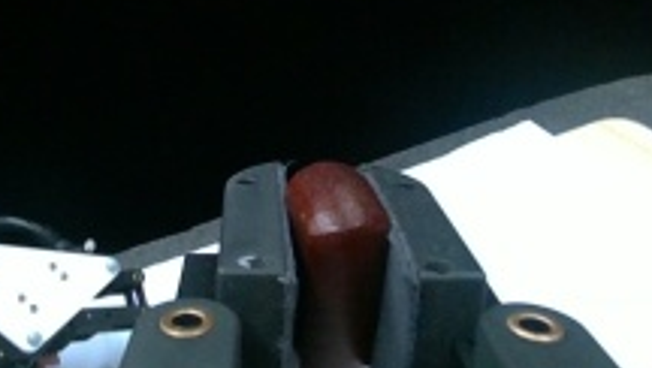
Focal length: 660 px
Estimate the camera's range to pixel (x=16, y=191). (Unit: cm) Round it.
Its depth is about 100cm.
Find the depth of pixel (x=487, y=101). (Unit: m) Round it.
Roughly 1.33m.
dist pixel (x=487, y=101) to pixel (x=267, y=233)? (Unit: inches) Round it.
Just about 51in.
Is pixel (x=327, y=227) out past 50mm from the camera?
yes
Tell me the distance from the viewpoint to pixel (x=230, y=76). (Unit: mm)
Approximately 1059mm.
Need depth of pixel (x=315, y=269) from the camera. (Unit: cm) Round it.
Around 9cm.
